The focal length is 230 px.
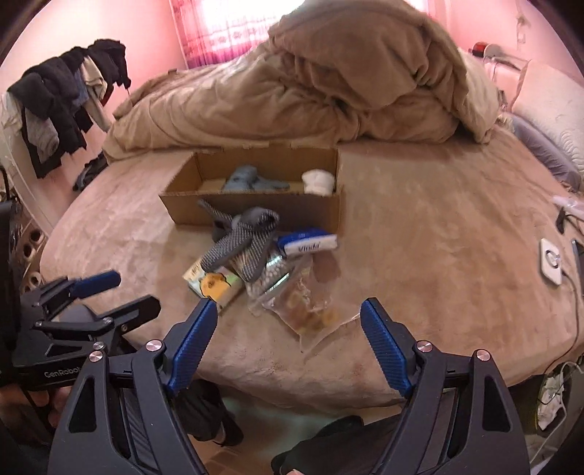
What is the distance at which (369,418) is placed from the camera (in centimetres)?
46.1

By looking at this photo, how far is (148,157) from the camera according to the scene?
600mm

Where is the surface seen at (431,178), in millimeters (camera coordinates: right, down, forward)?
(275, -117, 356)

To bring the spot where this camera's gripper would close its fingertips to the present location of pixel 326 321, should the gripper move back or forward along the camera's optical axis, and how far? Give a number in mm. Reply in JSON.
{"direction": "forward", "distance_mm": 94}

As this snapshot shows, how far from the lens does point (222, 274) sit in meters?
0.25

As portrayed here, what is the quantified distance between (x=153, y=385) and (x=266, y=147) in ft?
1.14

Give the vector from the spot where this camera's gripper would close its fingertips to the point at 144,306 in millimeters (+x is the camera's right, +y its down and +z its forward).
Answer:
(-105, 12, 4)

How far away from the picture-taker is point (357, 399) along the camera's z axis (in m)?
0.19

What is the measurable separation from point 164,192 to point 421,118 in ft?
1.82

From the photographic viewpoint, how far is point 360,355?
0.644ft

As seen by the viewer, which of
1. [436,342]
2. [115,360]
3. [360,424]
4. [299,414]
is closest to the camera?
[115,360]

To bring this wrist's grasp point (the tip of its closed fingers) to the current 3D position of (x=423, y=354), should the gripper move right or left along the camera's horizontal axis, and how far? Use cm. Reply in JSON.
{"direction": "right", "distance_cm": 5.1}

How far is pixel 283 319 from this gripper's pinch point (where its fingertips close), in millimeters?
107

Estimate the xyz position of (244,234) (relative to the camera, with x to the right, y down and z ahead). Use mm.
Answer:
(-51, -6, 256)

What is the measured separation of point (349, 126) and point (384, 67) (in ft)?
0.55

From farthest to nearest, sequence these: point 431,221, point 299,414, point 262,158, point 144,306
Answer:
point 299,414 > point 262,158 > point 431,221 > point 144,306

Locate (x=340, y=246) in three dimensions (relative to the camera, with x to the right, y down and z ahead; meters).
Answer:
(0.066, 0.008, 0.280)

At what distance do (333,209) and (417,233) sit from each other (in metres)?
0.13

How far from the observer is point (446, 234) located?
26.5cm

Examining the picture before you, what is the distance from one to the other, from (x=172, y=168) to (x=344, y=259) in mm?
473

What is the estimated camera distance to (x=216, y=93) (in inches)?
17.84

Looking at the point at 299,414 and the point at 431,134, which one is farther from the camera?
the point at 299,414

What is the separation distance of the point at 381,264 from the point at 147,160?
2.306 ft

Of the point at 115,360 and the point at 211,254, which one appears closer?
the point at 115,360

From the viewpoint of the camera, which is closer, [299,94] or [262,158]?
[262,158]

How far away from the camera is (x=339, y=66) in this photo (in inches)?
12.26

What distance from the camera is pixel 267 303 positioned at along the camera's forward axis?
0.23 m
